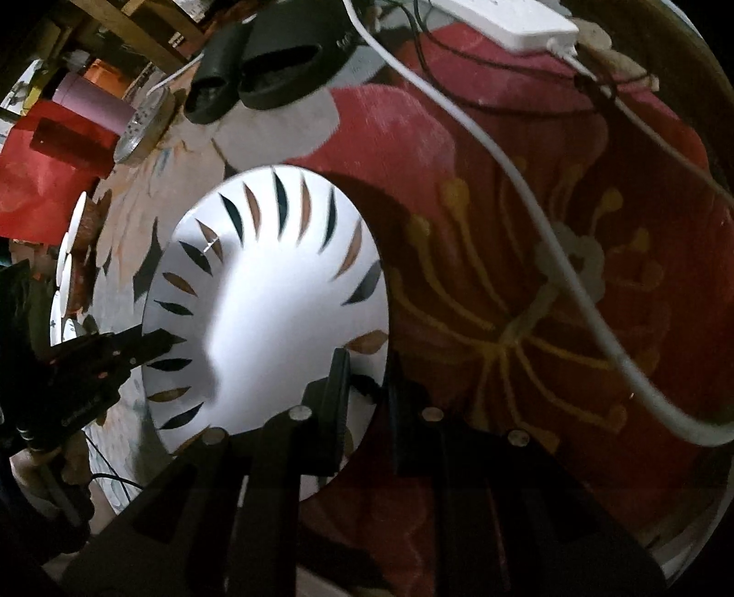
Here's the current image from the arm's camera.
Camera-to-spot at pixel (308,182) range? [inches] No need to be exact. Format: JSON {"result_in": 5}
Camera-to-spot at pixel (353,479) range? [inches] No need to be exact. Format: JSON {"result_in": 6}
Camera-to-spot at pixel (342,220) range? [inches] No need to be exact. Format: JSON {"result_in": 5}
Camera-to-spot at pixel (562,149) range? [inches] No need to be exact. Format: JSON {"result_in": 5}
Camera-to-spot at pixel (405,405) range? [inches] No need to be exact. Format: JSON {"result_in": 3}
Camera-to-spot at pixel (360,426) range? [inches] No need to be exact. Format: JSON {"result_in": 4}
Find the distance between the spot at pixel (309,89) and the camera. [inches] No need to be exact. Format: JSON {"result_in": 7}
